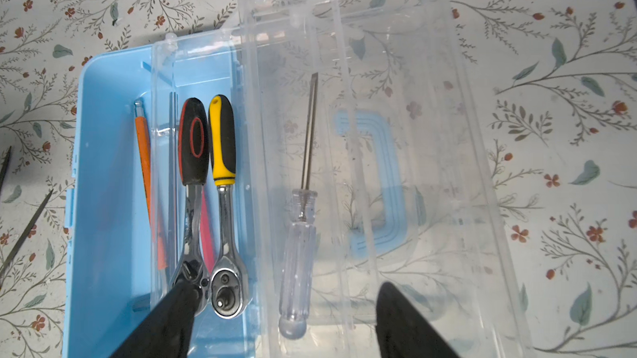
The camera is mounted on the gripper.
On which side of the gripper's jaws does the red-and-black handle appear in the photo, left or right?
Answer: Left.
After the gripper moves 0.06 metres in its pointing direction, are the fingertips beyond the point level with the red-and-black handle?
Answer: No.
